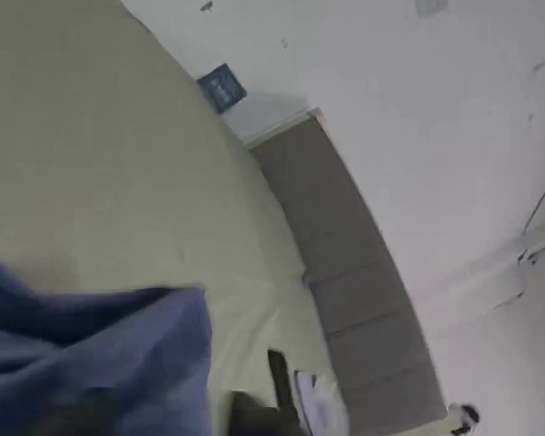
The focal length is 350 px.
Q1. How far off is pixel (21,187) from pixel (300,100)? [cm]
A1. 127.5 cm.

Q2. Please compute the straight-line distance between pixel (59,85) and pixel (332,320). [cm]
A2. 90.7 cm.

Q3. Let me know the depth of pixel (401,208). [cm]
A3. 231.7 cm.

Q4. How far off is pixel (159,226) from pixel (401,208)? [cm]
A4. 218.2 cm.

